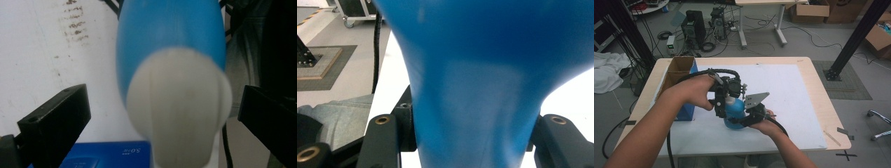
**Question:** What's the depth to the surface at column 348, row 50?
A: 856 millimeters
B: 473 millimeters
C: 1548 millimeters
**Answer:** C

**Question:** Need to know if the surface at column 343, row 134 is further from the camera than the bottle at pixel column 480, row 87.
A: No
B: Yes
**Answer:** B

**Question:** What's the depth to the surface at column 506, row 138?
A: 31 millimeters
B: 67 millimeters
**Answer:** B

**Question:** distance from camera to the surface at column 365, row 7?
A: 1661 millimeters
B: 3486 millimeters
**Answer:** A

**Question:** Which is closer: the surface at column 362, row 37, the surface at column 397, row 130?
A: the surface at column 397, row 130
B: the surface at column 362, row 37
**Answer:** A

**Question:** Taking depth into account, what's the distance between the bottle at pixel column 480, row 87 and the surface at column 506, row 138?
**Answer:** 31 millimeters

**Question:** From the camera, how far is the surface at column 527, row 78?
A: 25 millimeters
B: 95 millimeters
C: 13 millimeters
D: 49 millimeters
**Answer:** D

